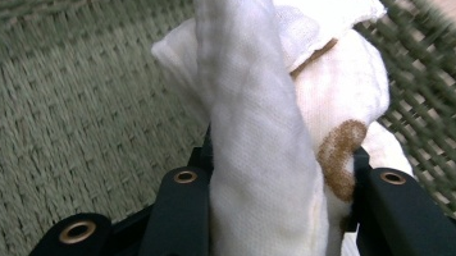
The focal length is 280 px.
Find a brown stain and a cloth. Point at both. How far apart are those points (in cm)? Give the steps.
Brown stain: at (343, 138), depth ≈ 7.8 cm
Cloth: at (290, 127), depth ≈ 6.3 cm
Gap in the image plane ≈ 1.8 cm
Depth gap = 7.8 - 6.3 = 1.5 cm
Distance = √(gap in the image plane² + depth gap²) = √(1.8² + 1.5²) = 2.3 cm
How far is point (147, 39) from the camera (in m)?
0.245
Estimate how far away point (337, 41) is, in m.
0.090
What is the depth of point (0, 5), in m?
0.216
